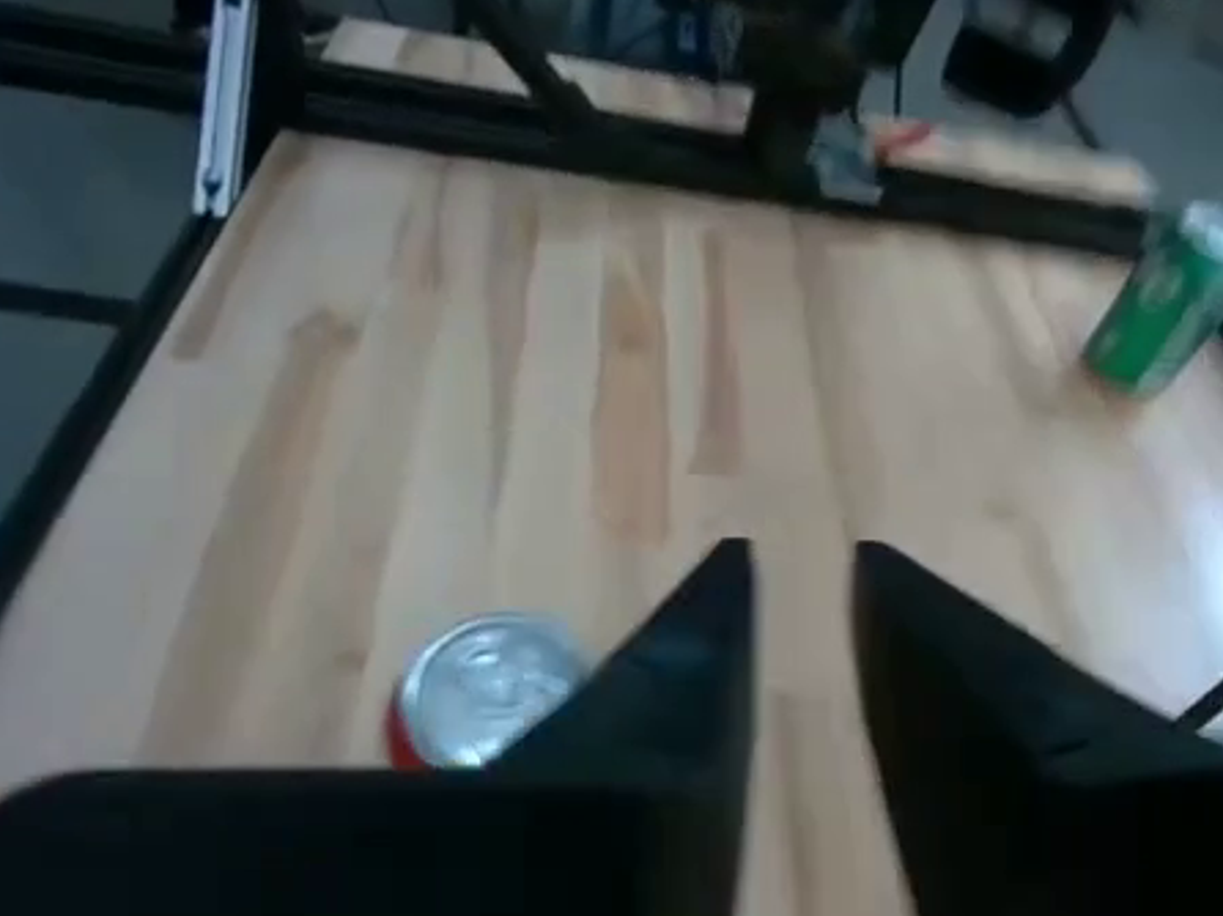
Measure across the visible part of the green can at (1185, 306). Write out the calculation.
Physical size ≈ 6.2 cm
Endpoints: (1134, 273), (1217, 326)
Apparent size = √((1217 − 1134)² + (326 − 273)²) = 98 px
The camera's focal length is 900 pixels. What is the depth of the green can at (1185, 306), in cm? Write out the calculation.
Depth = focal length × physical size ÷ apparent size = 900 × 6.2 ÷ 98 = 56.9 cm
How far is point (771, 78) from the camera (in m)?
0.642
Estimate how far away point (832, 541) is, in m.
0.476
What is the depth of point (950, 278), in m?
0.681
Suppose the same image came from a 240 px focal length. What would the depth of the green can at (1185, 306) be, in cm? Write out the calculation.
Depth = focal length × physical size ÷ apparent size = 240 × 6.2 ÷ 98 = 15.2 cm
